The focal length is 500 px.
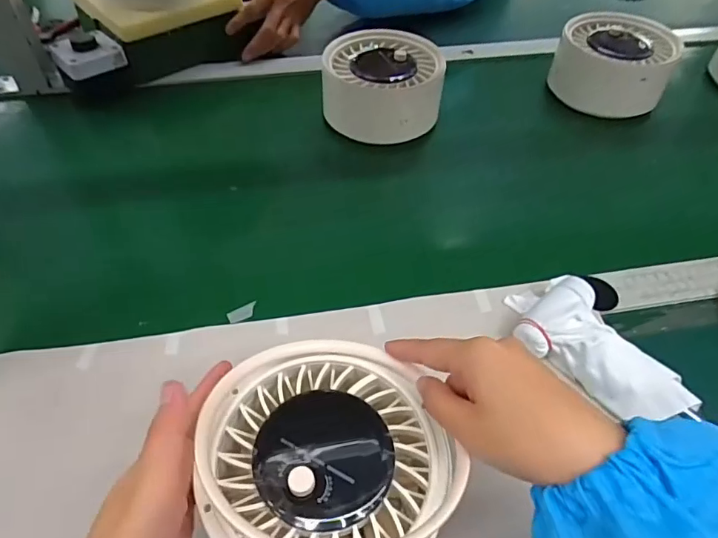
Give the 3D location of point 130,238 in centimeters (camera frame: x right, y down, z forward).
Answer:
(-41.8, -5.6, 90.6)

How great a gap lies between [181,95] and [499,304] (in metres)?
0.710

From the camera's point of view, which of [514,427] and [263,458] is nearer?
[514,427]

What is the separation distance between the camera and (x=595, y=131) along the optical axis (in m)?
0.738

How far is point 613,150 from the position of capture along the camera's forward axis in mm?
731

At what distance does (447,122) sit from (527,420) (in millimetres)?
761

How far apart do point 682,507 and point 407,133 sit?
476mm

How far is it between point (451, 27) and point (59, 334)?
93.2cm

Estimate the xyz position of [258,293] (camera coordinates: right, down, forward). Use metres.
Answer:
(-0.210, 0.052, 1.045)

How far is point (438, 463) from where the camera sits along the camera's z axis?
273mm

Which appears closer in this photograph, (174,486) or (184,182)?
(174,486)

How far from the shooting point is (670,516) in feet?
0.625

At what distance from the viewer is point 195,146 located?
3.056 ft

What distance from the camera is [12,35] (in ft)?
1.920

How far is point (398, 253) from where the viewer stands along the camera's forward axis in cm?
104.3

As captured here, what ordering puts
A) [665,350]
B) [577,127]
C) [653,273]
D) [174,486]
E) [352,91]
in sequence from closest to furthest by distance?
[174,486], [665,350], [653,273], [352,91], [577,127]

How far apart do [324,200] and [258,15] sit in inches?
16.18

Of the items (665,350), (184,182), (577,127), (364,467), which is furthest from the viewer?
(184,182)

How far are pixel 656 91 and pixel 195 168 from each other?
2.459ft

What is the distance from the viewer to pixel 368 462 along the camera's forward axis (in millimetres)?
273

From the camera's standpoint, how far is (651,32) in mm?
648

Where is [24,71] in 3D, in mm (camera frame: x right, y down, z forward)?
(-416, -245, 616)
